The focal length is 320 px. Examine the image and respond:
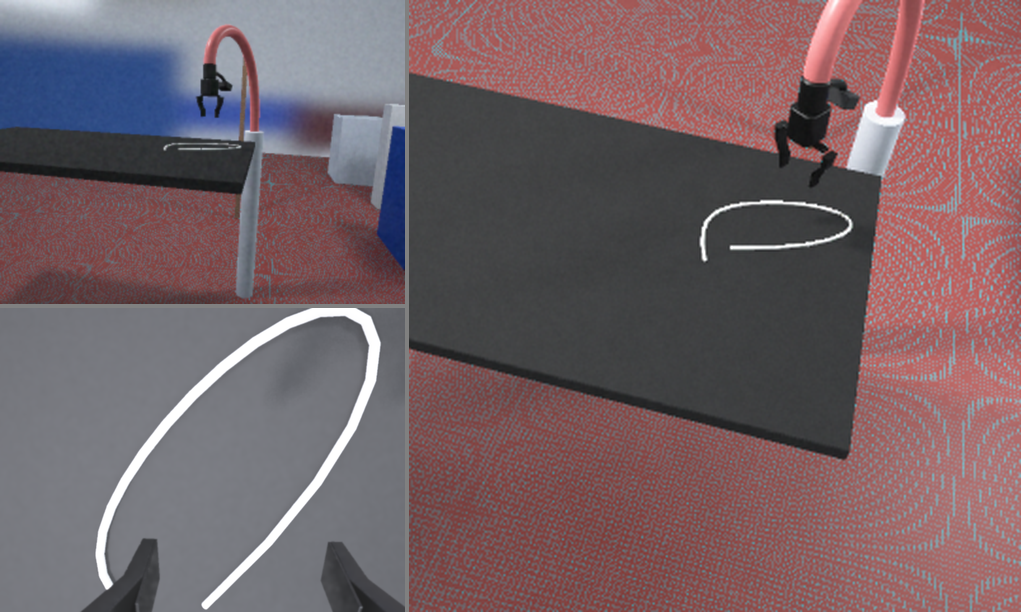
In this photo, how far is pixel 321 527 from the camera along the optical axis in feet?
0.815

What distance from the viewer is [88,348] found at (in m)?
0.205

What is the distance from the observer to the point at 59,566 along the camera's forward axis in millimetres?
266

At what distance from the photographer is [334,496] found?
0.781 feet

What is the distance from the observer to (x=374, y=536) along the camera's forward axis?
250mm

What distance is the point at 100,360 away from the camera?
207mm

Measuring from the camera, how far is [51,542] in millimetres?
258

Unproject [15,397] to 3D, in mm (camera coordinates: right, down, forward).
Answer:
(-119, -39, 217)

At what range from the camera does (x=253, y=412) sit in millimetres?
216

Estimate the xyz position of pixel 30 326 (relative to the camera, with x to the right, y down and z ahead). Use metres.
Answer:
(-0.101, -0.079, 0.201)

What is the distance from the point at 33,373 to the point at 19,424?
36 mm

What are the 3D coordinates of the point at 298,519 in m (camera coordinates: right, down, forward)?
(0.074, 0.046, 0.246)

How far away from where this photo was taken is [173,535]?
0.254 meters

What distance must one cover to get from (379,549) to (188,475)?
0.168m
